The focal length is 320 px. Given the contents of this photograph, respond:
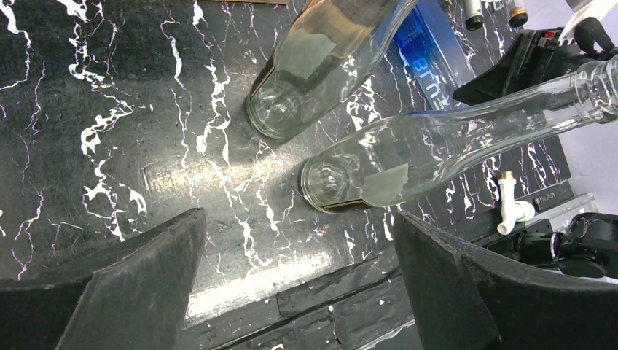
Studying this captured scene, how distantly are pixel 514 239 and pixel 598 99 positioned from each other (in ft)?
1.559

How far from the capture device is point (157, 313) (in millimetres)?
99

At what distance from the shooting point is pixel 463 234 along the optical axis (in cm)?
51.8

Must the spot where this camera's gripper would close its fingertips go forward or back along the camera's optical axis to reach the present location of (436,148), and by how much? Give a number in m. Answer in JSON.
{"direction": "forward", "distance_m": 0.080}

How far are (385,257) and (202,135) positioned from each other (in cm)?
28.9

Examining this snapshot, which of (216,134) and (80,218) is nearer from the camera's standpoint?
(80,218)

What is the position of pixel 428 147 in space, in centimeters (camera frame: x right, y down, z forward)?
(9.3, -2.3, 23.4)

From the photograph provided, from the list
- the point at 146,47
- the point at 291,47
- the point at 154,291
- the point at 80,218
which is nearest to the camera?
the point at 154,291

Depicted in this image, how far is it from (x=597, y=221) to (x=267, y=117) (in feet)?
1.619

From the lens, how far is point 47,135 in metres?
0.292

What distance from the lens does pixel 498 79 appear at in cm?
38.4

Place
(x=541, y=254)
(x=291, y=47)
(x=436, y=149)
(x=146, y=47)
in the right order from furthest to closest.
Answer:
(x=541, y=254) → (x=146, y=47) → (x=291, y=47) → (x=436, y=149)

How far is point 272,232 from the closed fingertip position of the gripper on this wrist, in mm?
227

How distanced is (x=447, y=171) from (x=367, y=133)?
0.074 m

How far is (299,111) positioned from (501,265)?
248mm

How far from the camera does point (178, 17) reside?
36.6cm

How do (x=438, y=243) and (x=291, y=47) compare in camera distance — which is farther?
(x=291, y=47)

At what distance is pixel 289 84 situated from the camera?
0.932 feet

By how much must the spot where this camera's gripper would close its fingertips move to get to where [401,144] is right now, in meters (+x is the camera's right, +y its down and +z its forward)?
(0.080, -0.044, 0.099)

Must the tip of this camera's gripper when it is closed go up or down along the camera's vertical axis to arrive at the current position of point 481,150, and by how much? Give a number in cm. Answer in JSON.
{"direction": "up", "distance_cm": 3.6}

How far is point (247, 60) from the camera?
1.293ft

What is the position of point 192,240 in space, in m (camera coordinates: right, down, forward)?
(-0.046, 0.026, 0.130)

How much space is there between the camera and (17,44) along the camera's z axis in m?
0.295

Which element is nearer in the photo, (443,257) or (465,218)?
(443,257)

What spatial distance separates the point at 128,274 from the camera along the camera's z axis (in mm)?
82

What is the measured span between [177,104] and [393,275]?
354 mm

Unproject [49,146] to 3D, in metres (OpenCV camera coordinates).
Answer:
(-0.238, -0.030, 0.291)
